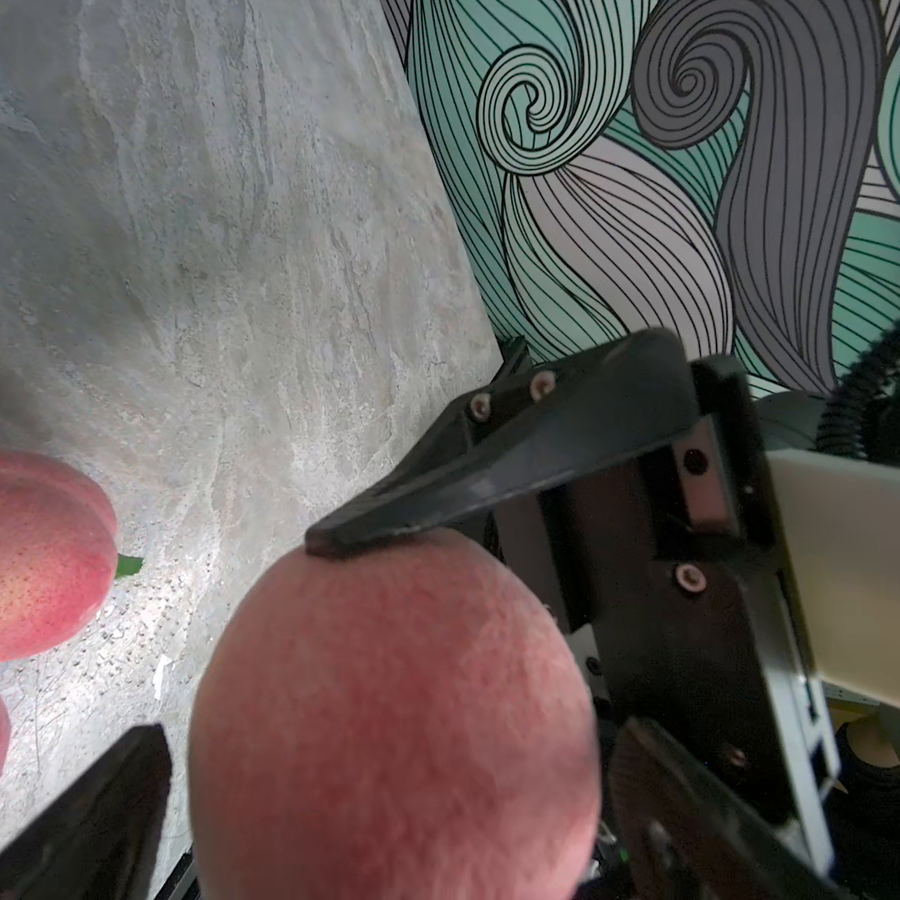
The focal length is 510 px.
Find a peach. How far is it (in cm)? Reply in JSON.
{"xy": [394, 732], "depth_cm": 7.1}
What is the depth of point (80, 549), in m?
0.195
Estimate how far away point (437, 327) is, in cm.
52.3
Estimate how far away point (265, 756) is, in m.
0.075
